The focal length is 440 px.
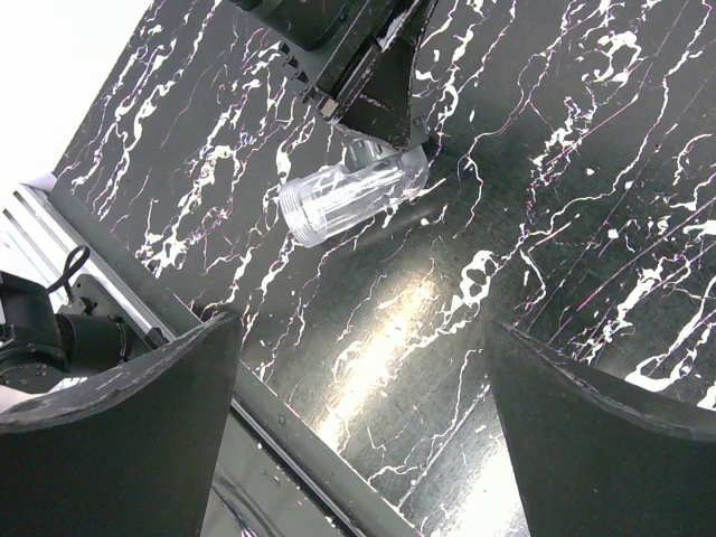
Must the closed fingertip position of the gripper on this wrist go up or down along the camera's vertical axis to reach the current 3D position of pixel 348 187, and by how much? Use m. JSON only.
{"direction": "up", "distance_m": 0.086}

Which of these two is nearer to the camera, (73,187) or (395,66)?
(395,66)

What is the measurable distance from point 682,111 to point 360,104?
0.740 ft

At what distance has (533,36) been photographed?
0.349 meters

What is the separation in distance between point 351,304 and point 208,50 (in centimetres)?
34.6

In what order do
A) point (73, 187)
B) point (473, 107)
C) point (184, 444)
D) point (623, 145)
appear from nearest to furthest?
point (184, 444) < point (623, 145) < point (473, 107) < point (73, 187)

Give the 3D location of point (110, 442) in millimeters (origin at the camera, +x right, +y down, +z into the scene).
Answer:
(-45, 30, 77)

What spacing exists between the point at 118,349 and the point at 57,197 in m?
0.276

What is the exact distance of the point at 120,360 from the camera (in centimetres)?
44.4

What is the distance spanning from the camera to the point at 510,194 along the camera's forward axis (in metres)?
0.335

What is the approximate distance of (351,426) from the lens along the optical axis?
13.95 inches

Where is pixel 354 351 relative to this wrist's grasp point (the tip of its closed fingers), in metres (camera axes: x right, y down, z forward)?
(-0.005, 0.046, 0.215)

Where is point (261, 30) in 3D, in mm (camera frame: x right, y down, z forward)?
(-108, -260, 466)

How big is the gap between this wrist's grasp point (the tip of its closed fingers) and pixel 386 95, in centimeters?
17.3

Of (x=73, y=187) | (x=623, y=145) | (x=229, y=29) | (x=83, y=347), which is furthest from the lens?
(x=73, y=187)

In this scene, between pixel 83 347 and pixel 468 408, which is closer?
pixel 468 408

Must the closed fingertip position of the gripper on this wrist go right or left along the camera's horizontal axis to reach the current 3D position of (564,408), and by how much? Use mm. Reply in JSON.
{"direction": "right", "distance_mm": 43}

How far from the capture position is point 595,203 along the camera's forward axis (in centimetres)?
31.1

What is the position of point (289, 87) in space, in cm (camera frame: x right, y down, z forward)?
(-7.3, -18.6, 43.8)

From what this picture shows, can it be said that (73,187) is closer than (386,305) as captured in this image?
No

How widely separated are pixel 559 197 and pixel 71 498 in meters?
0.330

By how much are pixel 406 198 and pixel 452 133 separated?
0.065 meters

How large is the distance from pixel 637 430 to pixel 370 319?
0.301m

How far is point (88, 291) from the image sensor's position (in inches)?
19.31

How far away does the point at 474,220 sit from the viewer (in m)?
0.343

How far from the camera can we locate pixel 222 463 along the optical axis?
1.293 feet

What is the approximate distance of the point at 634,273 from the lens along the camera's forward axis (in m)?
0.294
